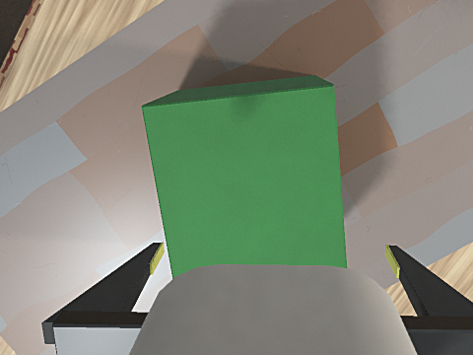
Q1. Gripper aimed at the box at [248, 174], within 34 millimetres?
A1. yes

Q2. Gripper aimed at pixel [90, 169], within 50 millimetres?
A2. no

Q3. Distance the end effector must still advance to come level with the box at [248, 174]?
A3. about 59 millimetres

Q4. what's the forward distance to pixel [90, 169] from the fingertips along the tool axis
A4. about 140 millimetres

